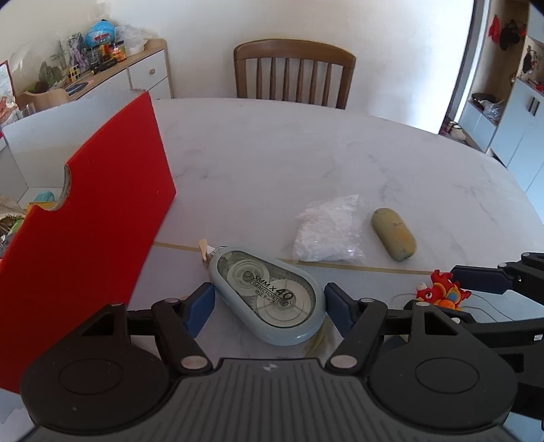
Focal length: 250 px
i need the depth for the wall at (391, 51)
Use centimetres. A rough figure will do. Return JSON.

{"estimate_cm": 76}

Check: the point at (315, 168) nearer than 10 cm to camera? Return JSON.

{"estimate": false}

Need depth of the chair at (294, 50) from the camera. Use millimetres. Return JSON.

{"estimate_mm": 771}

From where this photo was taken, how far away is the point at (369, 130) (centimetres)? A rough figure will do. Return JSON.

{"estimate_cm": 34}

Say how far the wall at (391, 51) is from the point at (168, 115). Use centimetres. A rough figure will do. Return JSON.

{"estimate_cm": 94}

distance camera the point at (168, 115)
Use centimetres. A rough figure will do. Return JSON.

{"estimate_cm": 36}

